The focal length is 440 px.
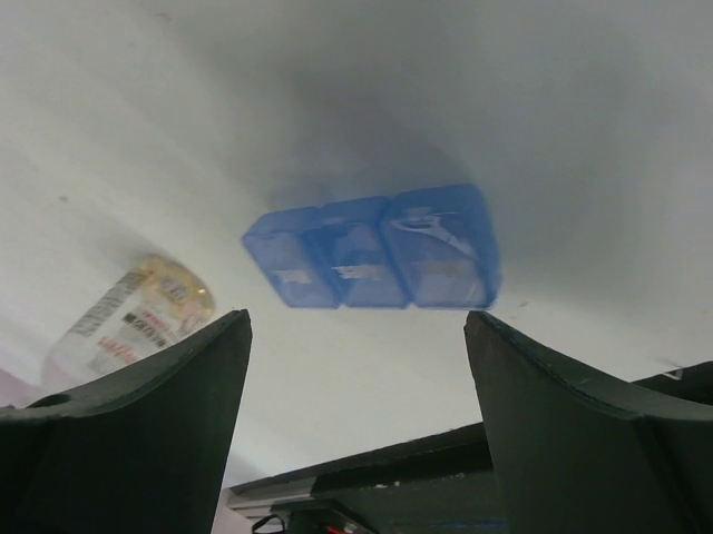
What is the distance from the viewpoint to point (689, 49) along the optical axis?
0.297ft

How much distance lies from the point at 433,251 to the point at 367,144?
0.040 meters

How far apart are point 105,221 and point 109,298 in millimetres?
44

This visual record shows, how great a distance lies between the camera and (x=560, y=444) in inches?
3.13

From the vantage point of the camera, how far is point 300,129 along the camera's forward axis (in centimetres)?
14.2

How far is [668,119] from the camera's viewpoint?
10.1cm

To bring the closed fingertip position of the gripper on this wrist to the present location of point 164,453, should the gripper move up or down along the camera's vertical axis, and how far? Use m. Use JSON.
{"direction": "down", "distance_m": 0.019}

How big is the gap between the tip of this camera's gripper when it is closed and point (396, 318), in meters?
0.049

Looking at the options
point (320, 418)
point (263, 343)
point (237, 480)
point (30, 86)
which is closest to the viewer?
point (30, 86)

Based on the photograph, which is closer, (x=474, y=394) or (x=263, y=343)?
(x=474, y=394)

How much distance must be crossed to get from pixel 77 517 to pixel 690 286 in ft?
0.521

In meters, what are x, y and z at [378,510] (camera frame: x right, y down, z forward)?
(0.016, 0.231, 0.415)

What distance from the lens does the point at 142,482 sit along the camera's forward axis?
76 mm

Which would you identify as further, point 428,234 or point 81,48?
point 81,48

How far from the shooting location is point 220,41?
0.426 feet

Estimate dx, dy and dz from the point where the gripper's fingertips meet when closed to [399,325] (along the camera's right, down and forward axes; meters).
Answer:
(0.018, 0.008, 0.049)

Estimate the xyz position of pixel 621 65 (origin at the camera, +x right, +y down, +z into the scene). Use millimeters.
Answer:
(58, -46, 97)

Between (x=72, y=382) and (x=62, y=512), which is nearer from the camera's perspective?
(x=62, y=512)

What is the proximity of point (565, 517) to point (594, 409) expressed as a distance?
2.7 centimetres

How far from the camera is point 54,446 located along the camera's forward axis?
0.179 ft

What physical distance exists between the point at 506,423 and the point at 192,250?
0.171m

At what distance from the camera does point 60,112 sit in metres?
0.181

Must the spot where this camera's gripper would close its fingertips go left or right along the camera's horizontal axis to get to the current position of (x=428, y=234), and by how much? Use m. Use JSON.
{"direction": "right", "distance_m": 0.020}

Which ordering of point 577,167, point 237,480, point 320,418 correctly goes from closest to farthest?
point 577,167
point 320,418
point 237,480

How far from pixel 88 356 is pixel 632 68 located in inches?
8.84

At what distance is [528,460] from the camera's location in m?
0.095

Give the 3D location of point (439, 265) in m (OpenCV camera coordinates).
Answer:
(0.023, -0.001, 0.130)
